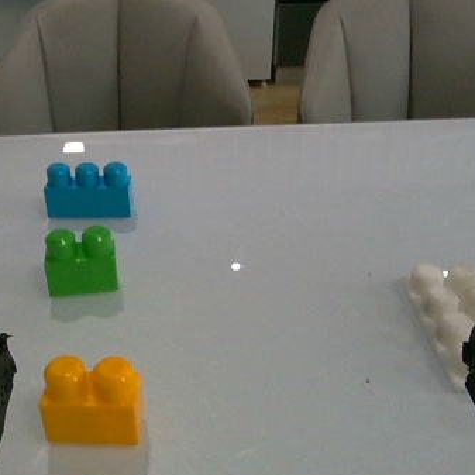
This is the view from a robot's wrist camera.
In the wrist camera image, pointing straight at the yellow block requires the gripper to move down.
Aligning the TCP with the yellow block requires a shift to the left.
